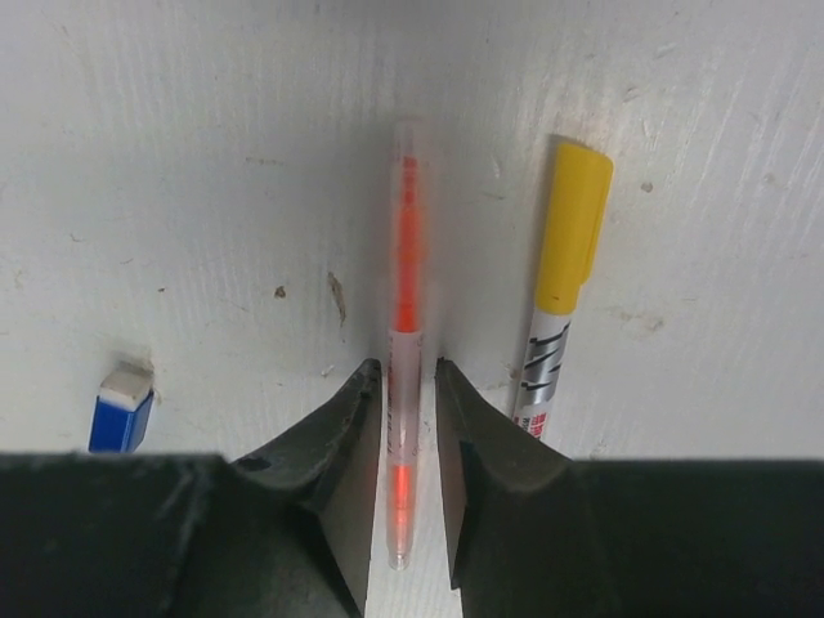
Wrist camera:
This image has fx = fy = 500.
To bring the translucent orange pen seen at column 407, row 168 to the yellow-capped pen seen at column 582, row 179, is the motion to the right or to the left in the image? -> right
Will moving the gripper forward by 4 centimetres overshoot the yellow-capped pen seen at column 582, row 179 at the fingertips? -> yes
